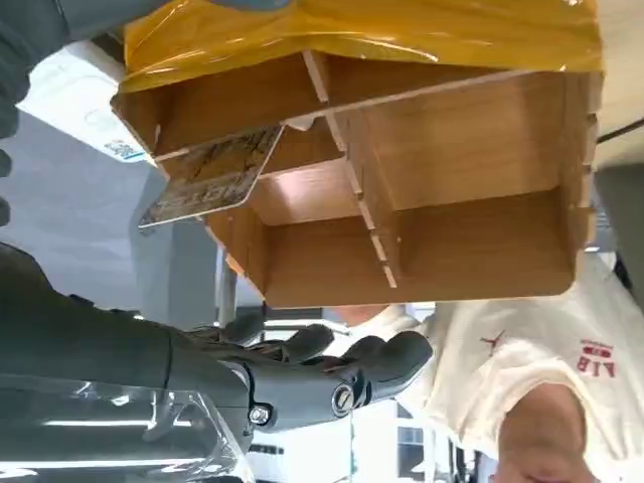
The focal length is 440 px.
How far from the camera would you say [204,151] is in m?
0.199

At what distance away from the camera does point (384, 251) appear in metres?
0.242

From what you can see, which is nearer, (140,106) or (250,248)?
(140,106)

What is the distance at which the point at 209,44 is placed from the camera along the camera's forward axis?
0.172 m

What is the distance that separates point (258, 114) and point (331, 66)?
37 mm

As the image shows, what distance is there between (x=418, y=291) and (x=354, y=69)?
14.1 cm

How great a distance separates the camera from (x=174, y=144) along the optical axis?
0.677 feet

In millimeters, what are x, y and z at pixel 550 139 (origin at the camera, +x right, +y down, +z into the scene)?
(119, -53, 232)

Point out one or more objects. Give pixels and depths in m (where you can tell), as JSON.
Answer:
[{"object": "printed card", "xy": [212, 176], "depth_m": 0.180}, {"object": "box", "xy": [435, 191]}]

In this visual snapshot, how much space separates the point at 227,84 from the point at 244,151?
46mm

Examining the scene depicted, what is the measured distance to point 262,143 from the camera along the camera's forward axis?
0.182m

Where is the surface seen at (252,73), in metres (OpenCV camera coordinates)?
(-0.033, -0.079, 0.203)

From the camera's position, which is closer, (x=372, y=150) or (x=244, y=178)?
(x=244, y=178)

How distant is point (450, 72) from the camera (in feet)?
0.534

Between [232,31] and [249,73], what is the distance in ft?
0.119

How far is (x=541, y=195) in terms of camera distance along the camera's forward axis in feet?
0.857

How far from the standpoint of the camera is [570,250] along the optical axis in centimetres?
24.1
